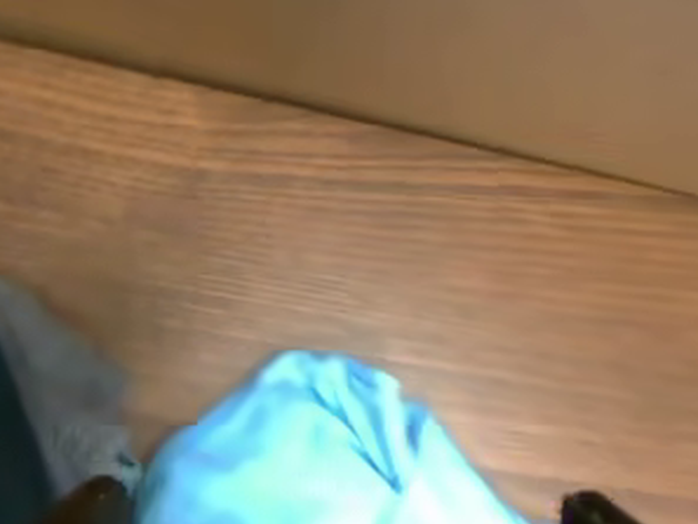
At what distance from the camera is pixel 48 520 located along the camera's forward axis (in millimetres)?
79

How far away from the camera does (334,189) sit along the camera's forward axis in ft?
1.272

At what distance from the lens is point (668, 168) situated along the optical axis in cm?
39.2

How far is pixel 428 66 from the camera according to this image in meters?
0.329

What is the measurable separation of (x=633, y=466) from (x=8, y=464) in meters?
0.288

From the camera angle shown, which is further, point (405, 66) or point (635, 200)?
point (635, 200)

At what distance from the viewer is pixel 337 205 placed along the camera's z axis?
386mm

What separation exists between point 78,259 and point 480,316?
196 mm

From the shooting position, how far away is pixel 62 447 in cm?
26.8

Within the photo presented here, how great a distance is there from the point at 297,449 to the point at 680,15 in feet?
0.782

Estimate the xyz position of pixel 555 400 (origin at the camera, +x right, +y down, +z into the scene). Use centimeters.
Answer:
(10.3, 6.9, 38.1)

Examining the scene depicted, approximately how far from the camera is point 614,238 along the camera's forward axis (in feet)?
1.344

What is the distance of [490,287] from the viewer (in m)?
0.390

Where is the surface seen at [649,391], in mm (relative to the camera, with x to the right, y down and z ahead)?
(154, 66, 391)

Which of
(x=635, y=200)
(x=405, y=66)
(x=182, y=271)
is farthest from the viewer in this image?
(x=635, y=200)

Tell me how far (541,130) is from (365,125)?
0.090m

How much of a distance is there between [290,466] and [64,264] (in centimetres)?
14.0

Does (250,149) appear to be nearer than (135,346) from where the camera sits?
No

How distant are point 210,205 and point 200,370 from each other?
8.0 centimetres

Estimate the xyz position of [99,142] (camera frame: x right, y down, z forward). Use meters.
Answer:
(-0.122, -0.059, 0.372)

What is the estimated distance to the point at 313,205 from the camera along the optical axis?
0.384 metres

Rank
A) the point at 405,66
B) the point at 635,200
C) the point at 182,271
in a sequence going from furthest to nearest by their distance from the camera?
the point at 635,200
the point at 182,271
the point at 405,66
